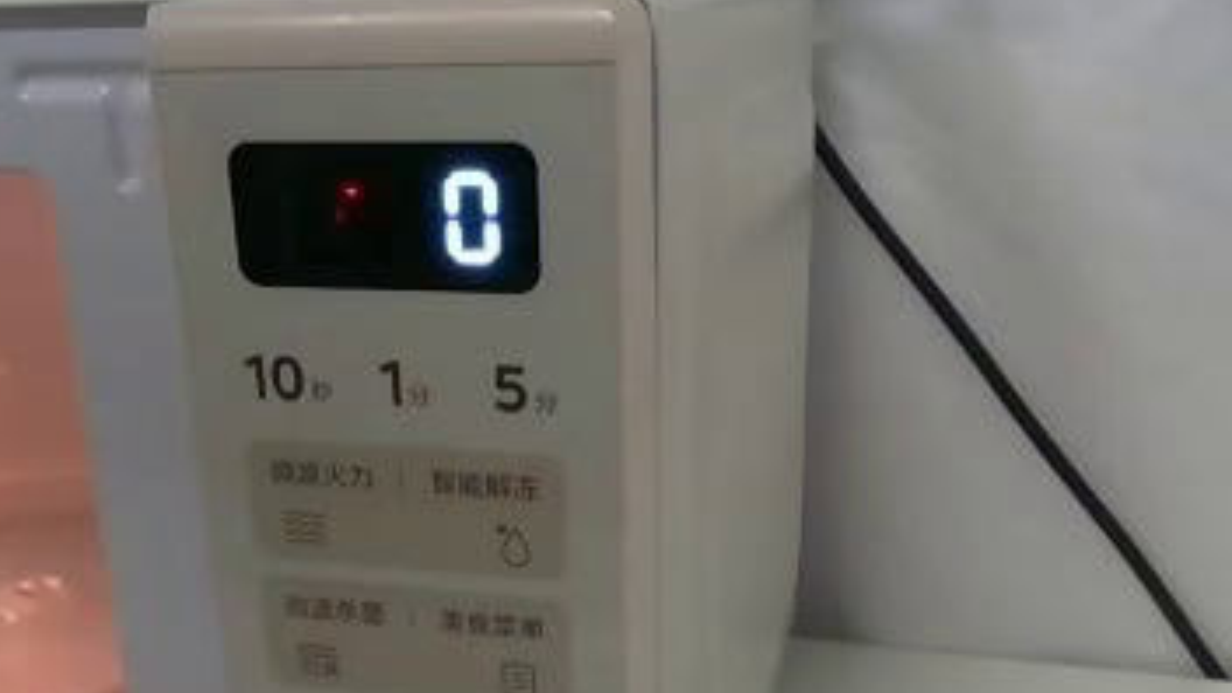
[request] width check, the display vs 1 cm: is it wider
[reply] Yes
[request] What's the camera's distance to the display?
[reply] 22.5 cm
